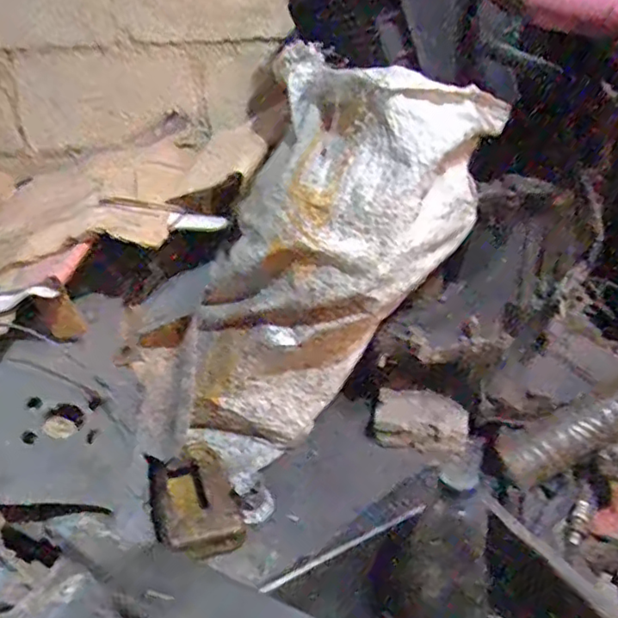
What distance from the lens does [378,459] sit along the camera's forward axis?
3.555 feet

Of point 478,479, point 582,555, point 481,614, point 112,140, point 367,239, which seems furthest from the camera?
point 112,140

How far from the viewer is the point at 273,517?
971mm

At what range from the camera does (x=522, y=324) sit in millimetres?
995

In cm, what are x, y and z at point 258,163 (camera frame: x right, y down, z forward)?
(-7.2, -20.9, 86.2)

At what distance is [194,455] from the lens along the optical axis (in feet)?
3.222

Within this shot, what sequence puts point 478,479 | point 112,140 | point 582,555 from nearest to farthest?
point 582,555 → point 478,479 → point 112,140

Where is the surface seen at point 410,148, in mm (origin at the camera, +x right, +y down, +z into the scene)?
(121, -191, 714)

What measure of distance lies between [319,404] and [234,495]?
0.678 feet

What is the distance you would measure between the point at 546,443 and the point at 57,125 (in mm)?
1111

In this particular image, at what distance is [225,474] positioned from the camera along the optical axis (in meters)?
0.997

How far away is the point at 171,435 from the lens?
1.006 meters

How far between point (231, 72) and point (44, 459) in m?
0.758

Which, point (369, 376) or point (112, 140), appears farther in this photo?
point (112, 140)

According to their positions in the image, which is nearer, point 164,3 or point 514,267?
point 514,267

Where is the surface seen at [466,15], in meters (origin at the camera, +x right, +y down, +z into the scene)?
(0.210, -0.389, 0.794)

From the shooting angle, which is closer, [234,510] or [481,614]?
[481,614]

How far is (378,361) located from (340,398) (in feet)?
0.342

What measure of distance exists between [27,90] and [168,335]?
24.18 inches

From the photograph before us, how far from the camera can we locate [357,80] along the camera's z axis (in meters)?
0.701

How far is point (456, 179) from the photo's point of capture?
0.839 metres

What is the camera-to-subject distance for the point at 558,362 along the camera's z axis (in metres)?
0.985

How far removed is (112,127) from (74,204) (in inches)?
12.97
